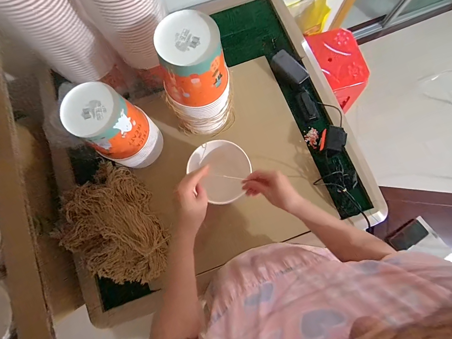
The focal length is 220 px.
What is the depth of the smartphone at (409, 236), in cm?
96.1
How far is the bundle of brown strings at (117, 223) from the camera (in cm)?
61.0
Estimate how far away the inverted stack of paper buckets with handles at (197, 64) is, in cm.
56.2
